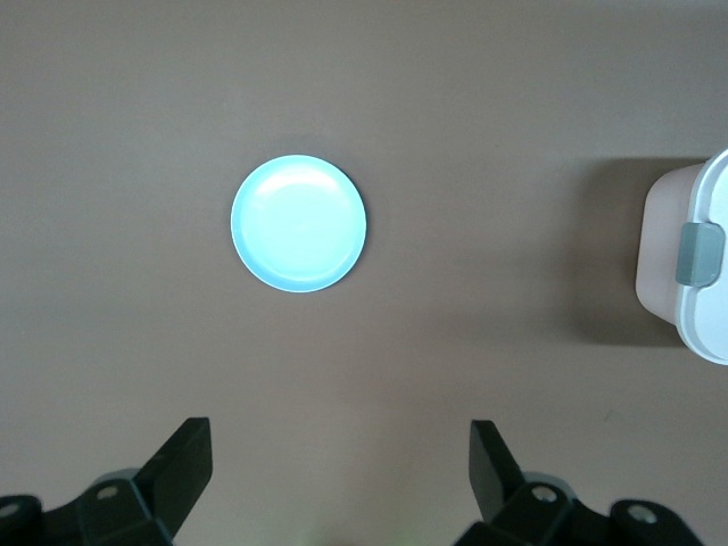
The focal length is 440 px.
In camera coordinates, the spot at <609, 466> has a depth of 654 mm.
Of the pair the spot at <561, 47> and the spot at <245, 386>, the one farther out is the spot at <245, 386>.
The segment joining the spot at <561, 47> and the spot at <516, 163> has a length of 153 mm.
